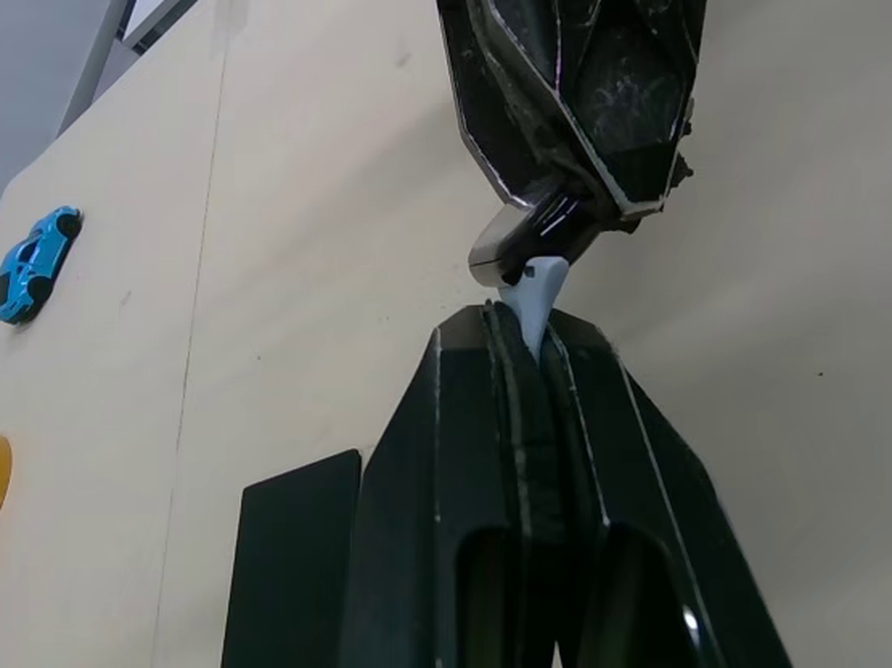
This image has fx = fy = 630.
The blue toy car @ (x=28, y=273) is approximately 39 mm in width.
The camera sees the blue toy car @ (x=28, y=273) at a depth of 459 mm.
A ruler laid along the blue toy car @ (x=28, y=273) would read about 93 mm.
